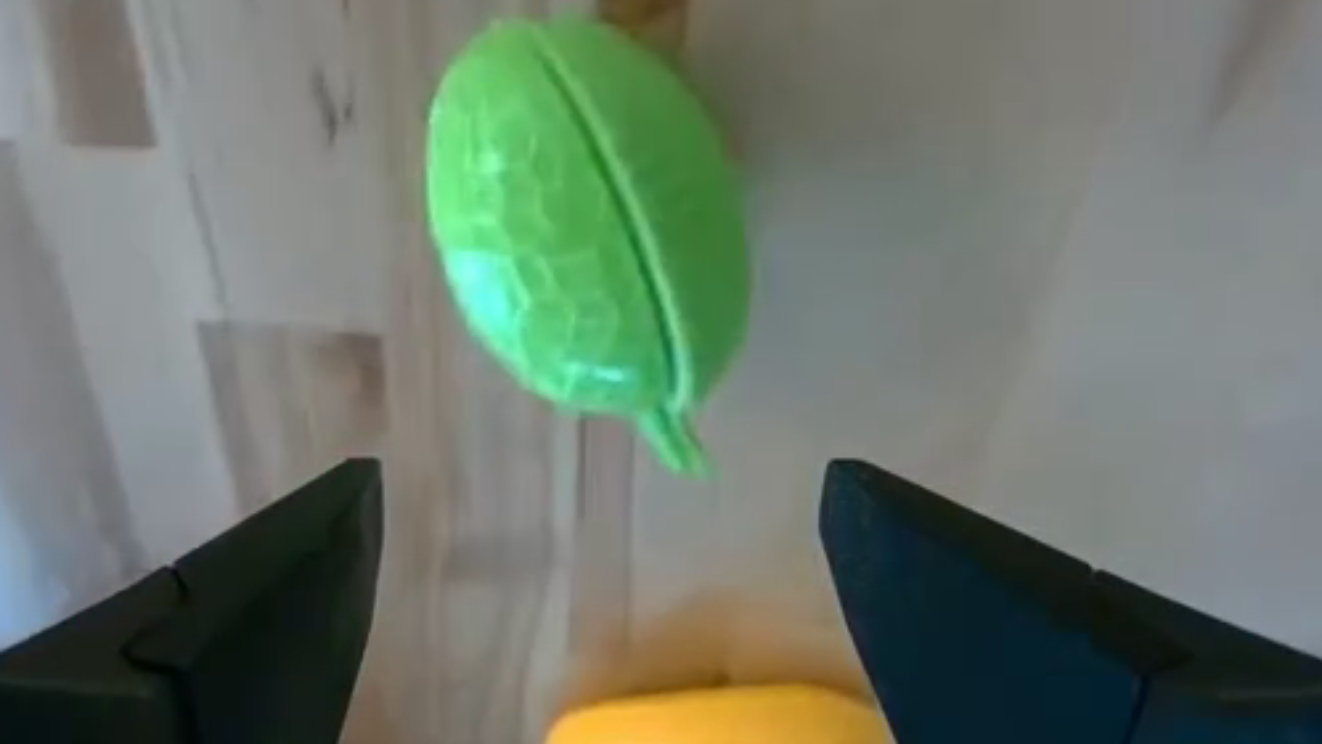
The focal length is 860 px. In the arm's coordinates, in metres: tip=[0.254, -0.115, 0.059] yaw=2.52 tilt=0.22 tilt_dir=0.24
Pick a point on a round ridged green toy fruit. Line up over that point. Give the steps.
Round ridged green toy fruit: pixel (586, 247)
Where the gripper would land: (635, 394)
Error right in the picture ≈ -0.007 m
Error up in the picture ≈ 0.024 m
Picture right, in the arm's axes = (cos(yaw), sin(yaw)) = (cos(2.52), sin(2.52)) = (-0.813, 0.582)
Picture up, in the arm's axes = (-sin(yaw), cos(yaw)) = (-0.582, -0.813)
Move = error right × picture right + error up × picture up = -0.007 × (-0.813, 0.582) + 0.024 × (-0.582, -0.813) = (-0.008, -0.024) m
Target = tip + move = (0.254, -0.115) + (-0.008, -0.024) = (0.246, -0.139) m
Length of the move = √((-0.008)² + (-0.024)²) = 0.025 m
Lined up before moving (within 0.02 m)? 0.025 ≥ 0.02, so no
